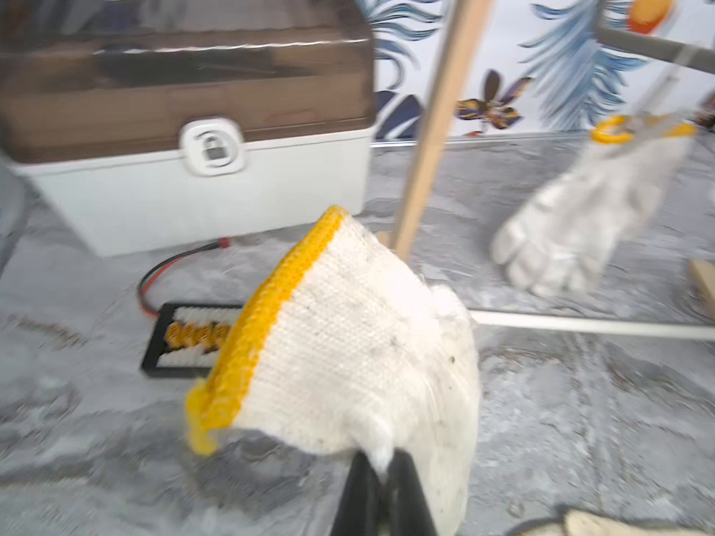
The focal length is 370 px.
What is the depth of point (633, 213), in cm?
36.5
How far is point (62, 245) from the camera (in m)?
0.417
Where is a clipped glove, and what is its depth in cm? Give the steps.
Location: (558, 240)
Opposite edges: (563, 174), (637, 233)
Span in the image = sqrt((637 - 563)**2 + (233 - 174)**2) = 95 px
Actual span ~ 9.5 cm
Distance from the camera = focal length * actual span / span in the image = 370 * 9.5 / 95 = 37.0 cm
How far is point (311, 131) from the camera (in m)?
0.358
